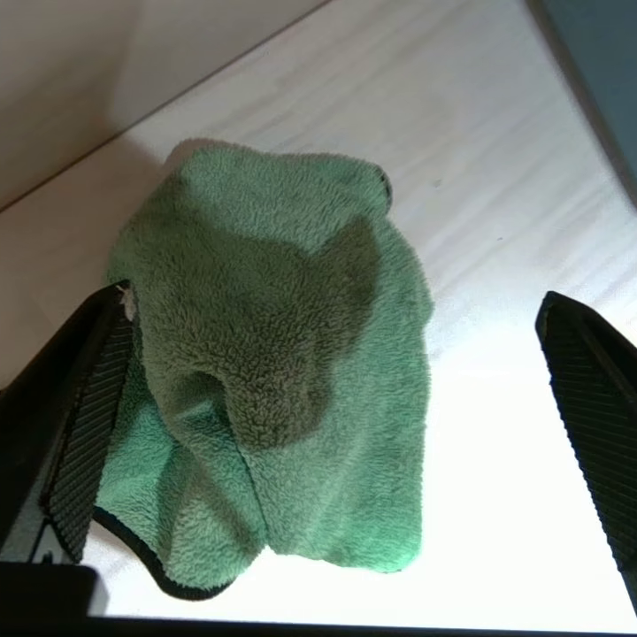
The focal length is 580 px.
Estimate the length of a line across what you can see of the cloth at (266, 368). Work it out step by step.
Actual span ≈ 13.8 cm
Endpoints: (259, 553), (276, 154)
Span in pixels = √((276 - 259)² + (553 - 154)²) = 399 px
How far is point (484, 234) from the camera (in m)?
0.26
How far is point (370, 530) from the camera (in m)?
0.24
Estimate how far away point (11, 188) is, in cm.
20.5
